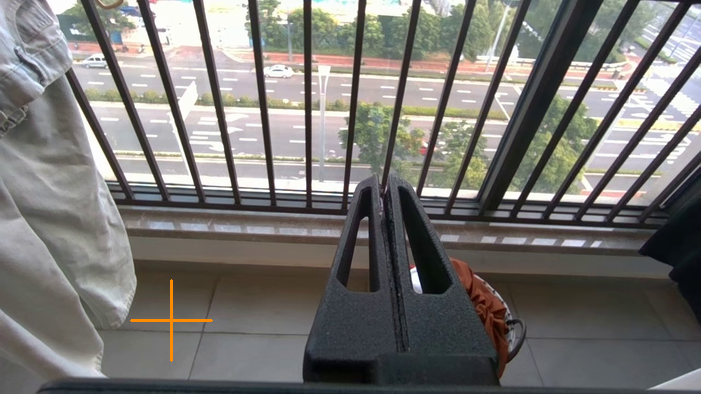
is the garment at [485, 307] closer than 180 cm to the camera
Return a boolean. true
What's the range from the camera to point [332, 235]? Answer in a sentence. Its depth is about 134 cm.
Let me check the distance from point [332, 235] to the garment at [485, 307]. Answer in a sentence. They're about 60 cm apart.
